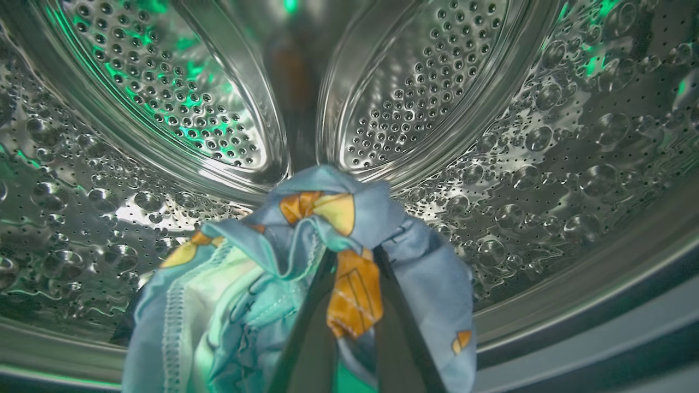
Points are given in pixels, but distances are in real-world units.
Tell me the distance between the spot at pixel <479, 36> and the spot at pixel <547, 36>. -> roughly 2.6 inches
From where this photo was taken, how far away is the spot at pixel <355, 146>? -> Approximately 13.8 inches.
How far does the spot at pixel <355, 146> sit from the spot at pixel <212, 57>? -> Looks like 7.2 inches.
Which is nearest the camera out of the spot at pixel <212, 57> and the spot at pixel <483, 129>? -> The closer one is the spot at pixel <212, 57>.
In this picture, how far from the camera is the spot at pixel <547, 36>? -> Roughly 9.5 inches.
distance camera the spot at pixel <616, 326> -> Approximately 4.0 inches.
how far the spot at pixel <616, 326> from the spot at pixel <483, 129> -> Somewhere around 10.4 inches.
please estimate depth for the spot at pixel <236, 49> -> The spot at pixel <236, 49> sits about 10.0 inches away.
